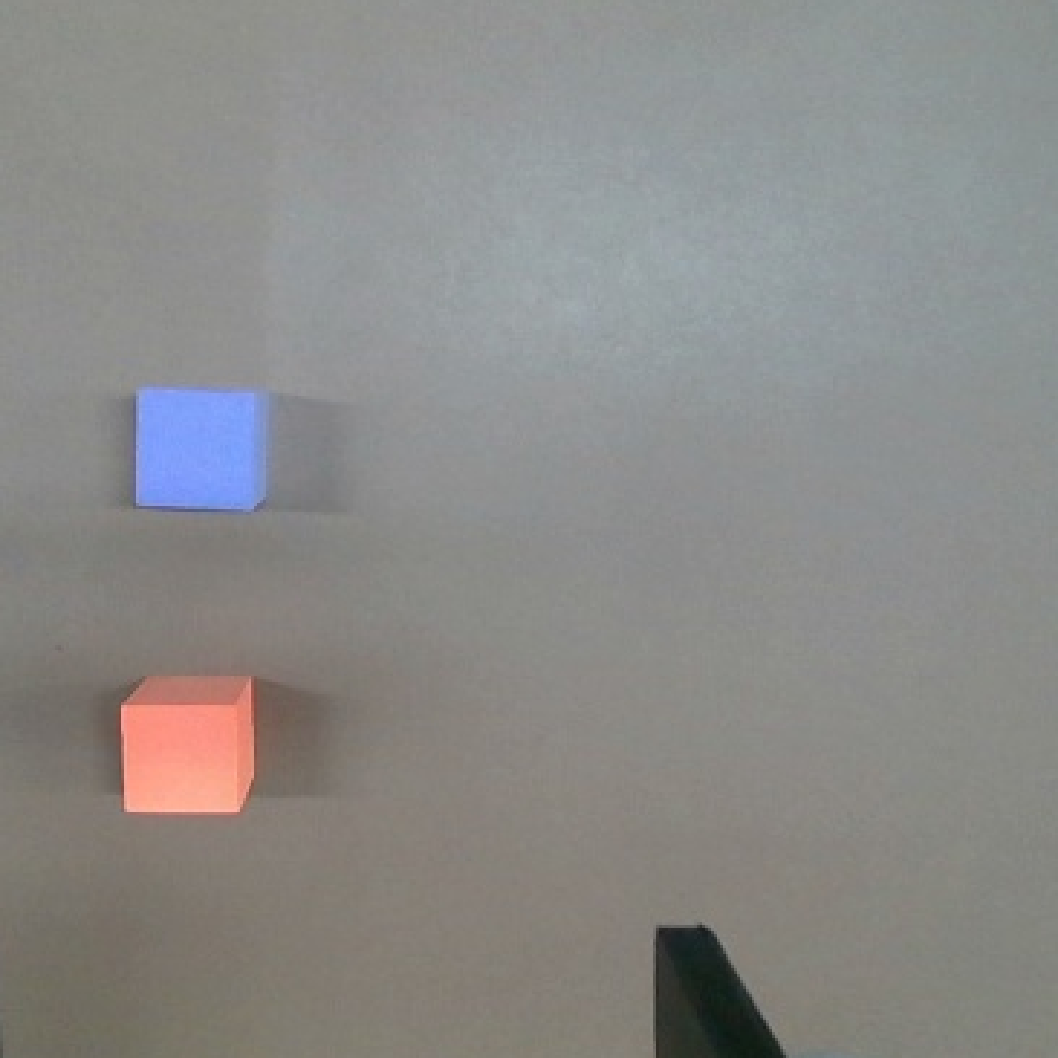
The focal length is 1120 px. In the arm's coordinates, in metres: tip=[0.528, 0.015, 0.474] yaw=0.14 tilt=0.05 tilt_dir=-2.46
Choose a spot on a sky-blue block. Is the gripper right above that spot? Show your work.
Sky-blue block: at (203, 437)
Spot straight below the gripper: (406, 531)
Gap right in the image ≈ -0.100 m
Gap up in the image ≈ 0.057 m
Image right, in the arm's axes = (cos(yaw), sin(yaw)) = (cos(0.14), sin(0.14)) = (0.990, 0.140)
Image up, in the arm's axes = (-sin(yaw), cos(yaw)) = (-0.140, 0.990)
Move = gap right × image right + gap up × image up = -0.100 × (0.990, 0.140) + 0.057 × (-0.140, 0.990) = (-0.107, 0.042) m
Target = tip + move = (0.528, 0.015) + (-0.107, 0.042) = (0.421, 0.057) m
Length of the move = √((-0.107)² + 0.042²) = 0.115 m
Lined up (within 0.02 m)? 0.115 ≥ 0.02, so no
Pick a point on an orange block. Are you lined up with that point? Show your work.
Orange block: at (183, 724)
Spot straight below the gripper: (406, 531)
Gap right in the image ≈ -0.117 m
Gap up in the image ≈ -0.095 m
Image right, in the arm's axes = (cos(yaw), sin(yaw)) = (cos(0.14), sin(0.14)) = (0.990, 0.140)
Image up, in the arm's axes = (-sin(yaw), cos(yaw)) = (-0.140, 0.990)
Move = gap right × image right + gap up × image up = -0.117 × (0.990, 0.140) + (-0.095) × (-0.140, 0.990) = (-0.103, -0.110) m
Target = tip + move = (0.528, 0.015) + (-0.103, -0.110) = (0.425, -0.095) m
Length of the move = √((-0.103)² + (-0.110)²) = 0.151 m
Lined up (within 0.02 m)? 0.151 ≥ 0.02, so no
